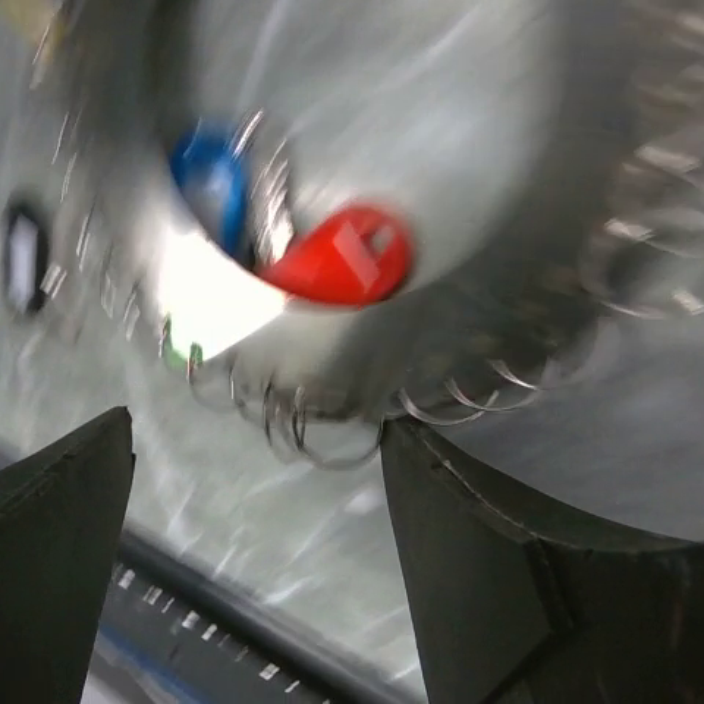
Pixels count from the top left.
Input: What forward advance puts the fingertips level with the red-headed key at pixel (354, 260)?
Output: 0.8 in
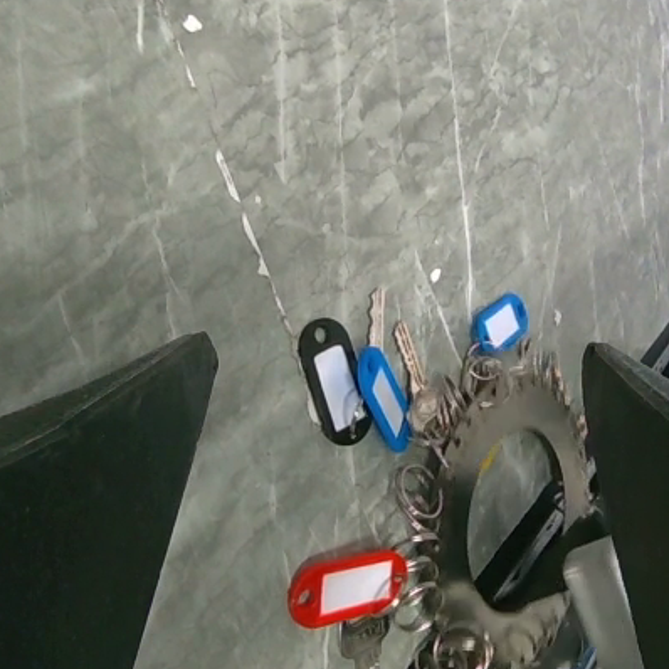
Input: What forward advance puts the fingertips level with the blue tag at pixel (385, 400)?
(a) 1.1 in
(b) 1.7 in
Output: (b)
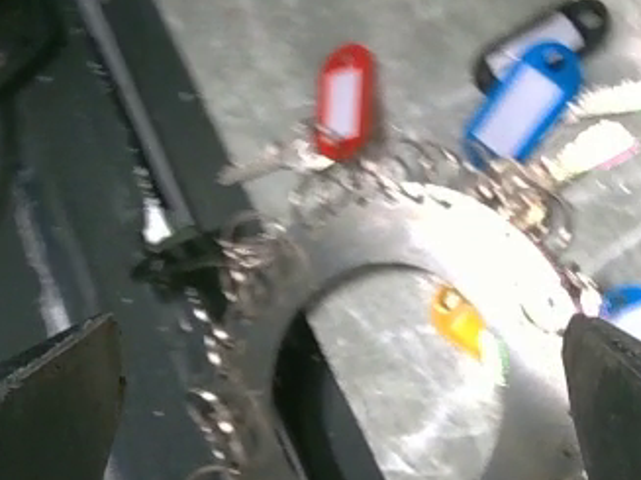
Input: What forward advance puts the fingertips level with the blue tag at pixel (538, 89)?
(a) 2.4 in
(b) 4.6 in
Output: (b)
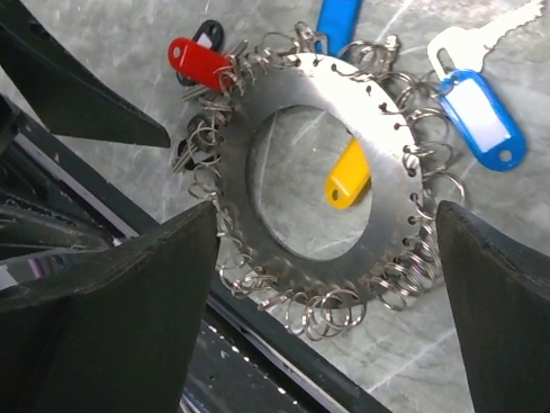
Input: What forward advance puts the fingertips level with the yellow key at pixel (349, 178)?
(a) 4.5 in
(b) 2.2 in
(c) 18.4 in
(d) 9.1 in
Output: (b)
